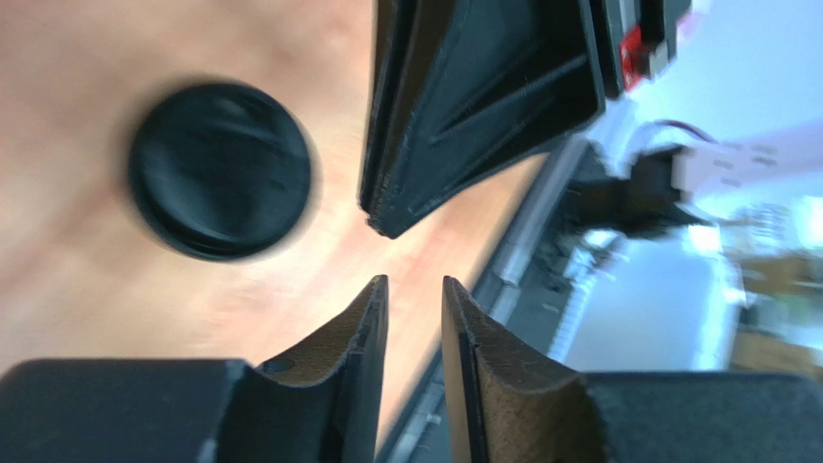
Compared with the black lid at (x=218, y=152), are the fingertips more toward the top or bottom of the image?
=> bottom
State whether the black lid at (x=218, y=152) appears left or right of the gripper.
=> left
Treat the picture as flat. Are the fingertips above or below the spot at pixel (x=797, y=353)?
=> above
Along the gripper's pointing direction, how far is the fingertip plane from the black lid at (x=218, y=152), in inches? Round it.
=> 3 inches
